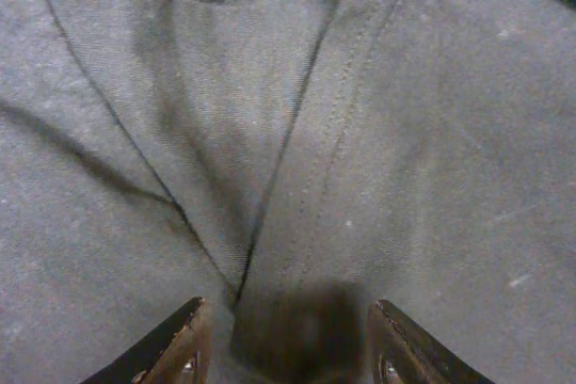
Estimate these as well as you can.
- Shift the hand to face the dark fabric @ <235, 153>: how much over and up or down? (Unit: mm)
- 19 mm left and 32 mm up
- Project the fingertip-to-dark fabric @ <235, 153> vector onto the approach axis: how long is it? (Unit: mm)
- 47 mm
